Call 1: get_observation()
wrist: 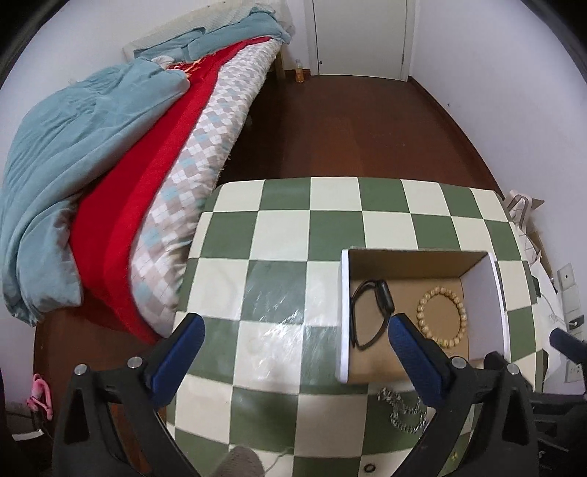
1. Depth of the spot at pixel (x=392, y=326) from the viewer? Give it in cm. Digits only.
10.3
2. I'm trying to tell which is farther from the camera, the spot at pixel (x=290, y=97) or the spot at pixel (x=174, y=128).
spot at pixel (x=290, y=97)
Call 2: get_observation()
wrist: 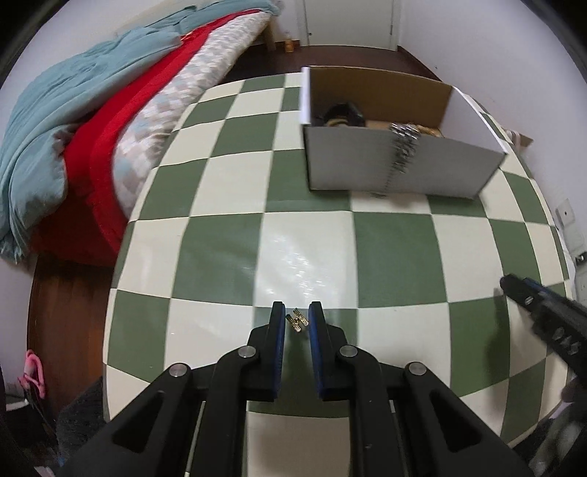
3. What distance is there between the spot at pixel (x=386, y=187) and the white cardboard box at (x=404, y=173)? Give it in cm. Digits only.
2.6
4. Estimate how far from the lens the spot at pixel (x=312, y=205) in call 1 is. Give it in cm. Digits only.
32.6
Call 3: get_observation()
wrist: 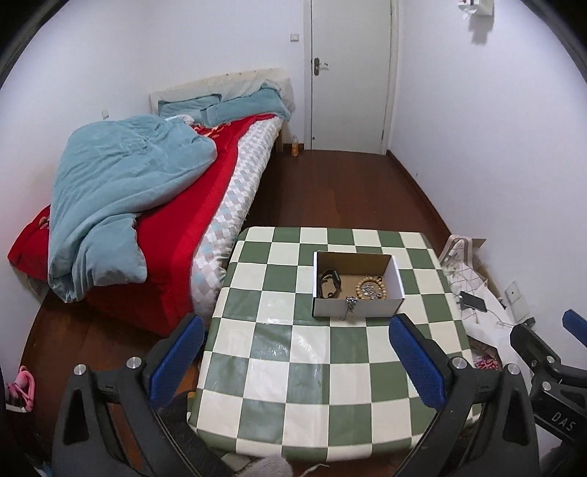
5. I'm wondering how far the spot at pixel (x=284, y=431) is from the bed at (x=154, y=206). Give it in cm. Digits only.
71.9
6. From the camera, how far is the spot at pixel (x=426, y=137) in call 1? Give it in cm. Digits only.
108.2
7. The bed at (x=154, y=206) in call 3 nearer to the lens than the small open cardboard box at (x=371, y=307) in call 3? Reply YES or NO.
NO.
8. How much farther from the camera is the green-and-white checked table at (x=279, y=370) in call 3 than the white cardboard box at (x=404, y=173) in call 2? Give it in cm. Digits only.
20.8
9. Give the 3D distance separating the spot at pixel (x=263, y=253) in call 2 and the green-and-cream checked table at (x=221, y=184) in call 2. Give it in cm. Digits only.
9.3
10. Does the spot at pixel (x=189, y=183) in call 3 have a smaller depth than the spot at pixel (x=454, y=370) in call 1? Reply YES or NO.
NO.
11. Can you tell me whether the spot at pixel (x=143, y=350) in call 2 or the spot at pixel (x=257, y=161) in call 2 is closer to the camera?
spot at pixel (x=143, y=350) in call 2
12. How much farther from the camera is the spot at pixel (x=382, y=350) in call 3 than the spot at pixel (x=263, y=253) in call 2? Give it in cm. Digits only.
21.4
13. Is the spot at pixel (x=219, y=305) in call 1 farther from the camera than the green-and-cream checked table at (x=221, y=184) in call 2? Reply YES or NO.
YES.
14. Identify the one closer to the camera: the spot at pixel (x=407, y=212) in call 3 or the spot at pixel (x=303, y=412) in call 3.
spot at pixel (x=303, y=412) in call 3
